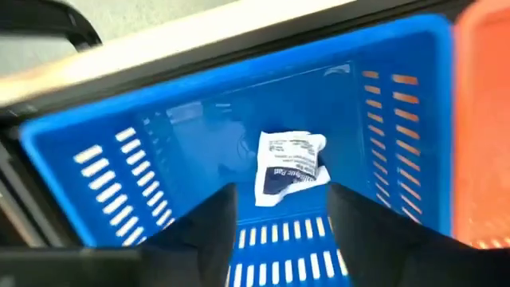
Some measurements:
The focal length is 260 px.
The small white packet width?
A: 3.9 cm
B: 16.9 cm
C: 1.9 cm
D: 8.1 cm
A
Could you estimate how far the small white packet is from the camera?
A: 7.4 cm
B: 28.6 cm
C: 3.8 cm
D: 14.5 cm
D
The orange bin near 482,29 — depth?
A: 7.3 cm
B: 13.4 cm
A
